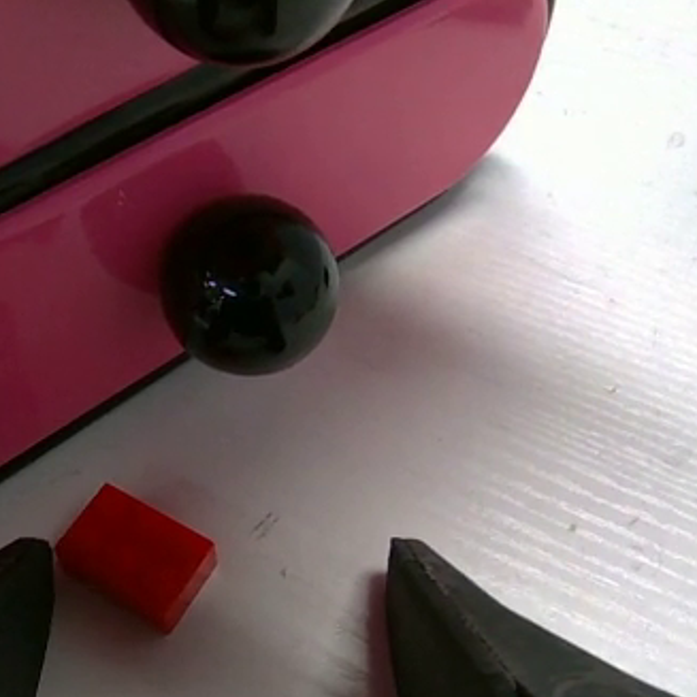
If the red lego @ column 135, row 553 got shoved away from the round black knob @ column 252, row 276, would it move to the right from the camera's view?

no

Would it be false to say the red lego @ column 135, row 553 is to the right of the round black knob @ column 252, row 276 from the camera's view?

yes

